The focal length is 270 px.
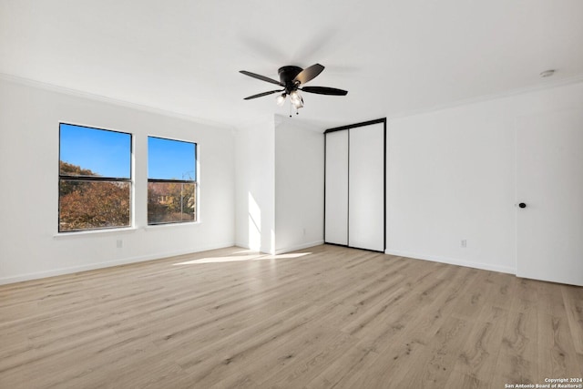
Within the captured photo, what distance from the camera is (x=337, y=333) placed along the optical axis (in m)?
2.27

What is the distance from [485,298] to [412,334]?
1392 mm

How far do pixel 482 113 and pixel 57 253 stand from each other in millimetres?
6616

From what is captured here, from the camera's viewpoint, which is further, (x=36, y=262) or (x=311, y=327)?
(x=36, y=262)

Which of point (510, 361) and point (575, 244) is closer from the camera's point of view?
point (510, 361)

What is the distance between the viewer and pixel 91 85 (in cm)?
370

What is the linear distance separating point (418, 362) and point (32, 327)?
3.24 m

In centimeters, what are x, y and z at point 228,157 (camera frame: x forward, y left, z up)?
(593, 139, 82)

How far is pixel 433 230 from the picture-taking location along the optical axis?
4633mm

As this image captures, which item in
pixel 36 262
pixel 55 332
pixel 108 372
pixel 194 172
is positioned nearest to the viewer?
pixel 108 372

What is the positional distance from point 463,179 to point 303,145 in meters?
3.01

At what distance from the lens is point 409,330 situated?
2.34 m

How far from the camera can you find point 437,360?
1923 mm

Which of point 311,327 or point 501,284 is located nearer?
point 311,327

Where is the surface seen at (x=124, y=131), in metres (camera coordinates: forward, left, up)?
(4.47, 2.76, 1.04)

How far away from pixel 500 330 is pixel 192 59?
396 centimetres

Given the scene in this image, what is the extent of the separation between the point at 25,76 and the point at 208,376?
425 centimetres

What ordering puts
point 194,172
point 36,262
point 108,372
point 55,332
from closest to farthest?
point 108,372, point 55,332, point 36,262, point 194,172

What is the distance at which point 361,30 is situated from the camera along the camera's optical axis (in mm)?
2432

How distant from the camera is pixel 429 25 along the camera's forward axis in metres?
2.37

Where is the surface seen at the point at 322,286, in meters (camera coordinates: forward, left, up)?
(3.43, -0.39, -1.16)

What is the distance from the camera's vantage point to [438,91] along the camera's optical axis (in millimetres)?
3904

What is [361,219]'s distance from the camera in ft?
18.6
